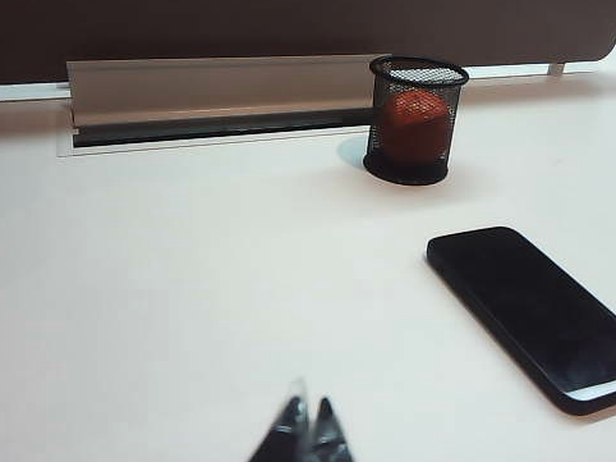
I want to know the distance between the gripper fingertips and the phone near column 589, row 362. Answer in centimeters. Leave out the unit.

27.9

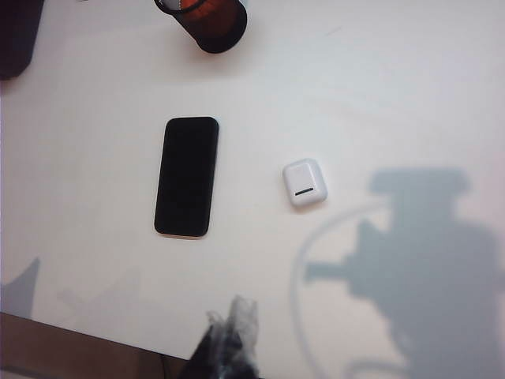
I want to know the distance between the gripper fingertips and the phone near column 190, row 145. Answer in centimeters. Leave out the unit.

41.7

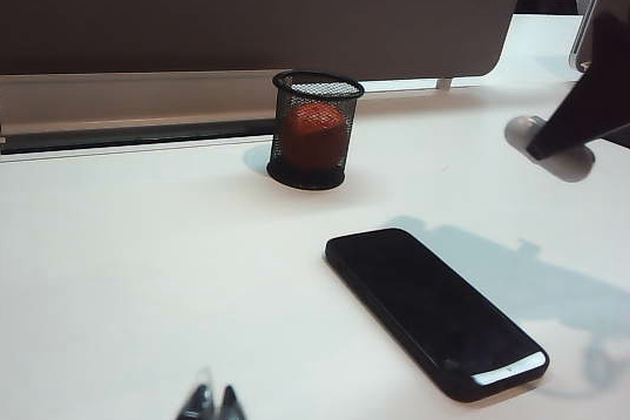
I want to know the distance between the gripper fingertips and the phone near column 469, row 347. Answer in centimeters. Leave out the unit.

28.1

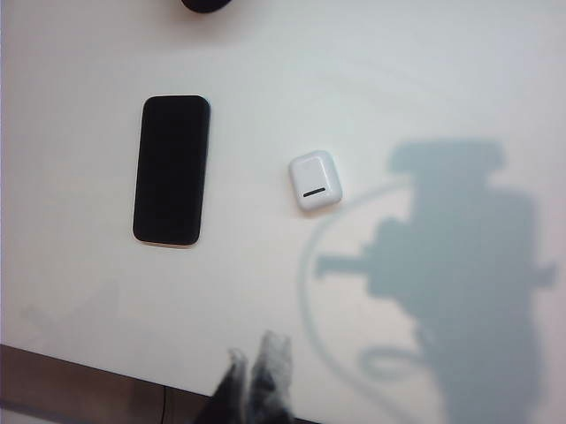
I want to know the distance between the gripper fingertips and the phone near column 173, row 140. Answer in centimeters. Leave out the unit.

38.6

